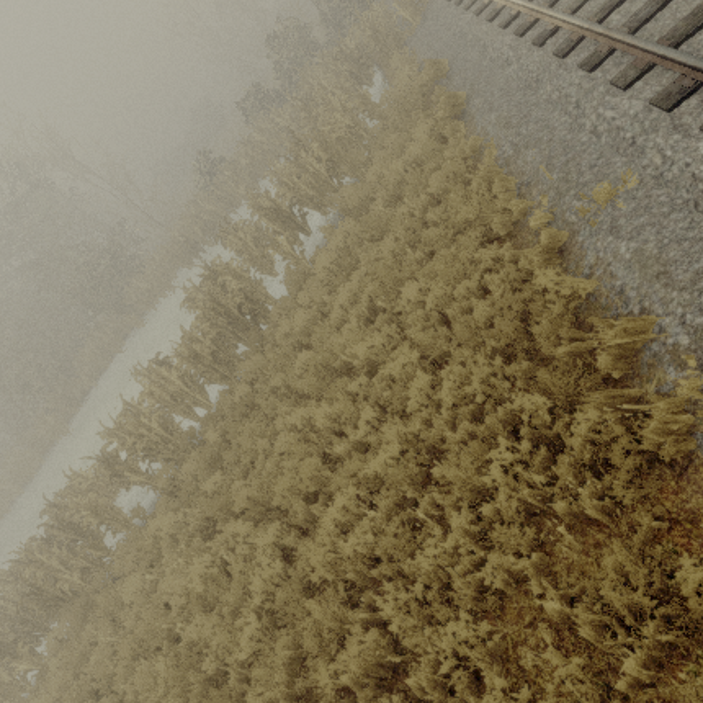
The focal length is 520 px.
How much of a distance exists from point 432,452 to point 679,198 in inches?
155

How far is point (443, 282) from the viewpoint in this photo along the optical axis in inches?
319

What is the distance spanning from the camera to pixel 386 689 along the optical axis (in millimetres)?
5591

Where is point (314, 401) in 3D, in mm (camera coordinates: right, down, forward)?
(-689, 890, 9345)

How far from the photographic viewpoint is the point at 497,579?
16.8ft

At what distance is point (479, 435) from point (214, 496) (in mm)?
6367

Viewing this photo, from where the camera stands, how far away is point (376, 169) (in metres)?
12.5

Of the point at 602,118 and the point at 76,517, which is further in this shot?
the point at 76,517

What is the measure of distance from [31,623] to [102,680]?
5686mm

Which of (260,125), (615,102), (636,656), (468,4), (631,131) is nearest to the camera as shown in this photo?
(636,656)

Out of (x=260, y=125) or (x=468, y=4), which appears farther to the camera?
(x=260, y=125)

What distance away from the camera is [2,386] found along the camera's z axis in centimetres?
2791

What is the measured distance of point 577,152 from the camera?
23.9ft

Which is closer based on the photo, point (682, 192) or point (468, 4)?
point (682, 192)

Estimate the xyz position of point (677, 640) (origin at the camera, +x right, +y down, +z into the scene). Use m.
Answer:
(2.31, 2.06, 3.92)

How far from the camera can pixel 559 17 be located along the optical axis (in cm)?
894

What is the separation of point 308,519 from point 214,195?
67.5ft

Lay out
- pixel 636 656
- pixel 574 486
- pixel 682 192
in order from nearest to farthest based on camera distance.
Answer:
pixel 636 656, pixel 574 486, pixel 682 192

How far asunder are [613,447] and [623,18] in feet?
22.3

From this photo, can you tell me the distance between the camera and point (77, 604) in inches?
453

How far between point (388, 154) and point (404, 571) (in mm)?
10336

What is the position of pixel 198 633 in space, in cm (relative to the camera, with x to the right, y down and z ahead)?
(-243, 444, 811)

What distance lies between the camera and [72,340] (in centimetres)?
3244
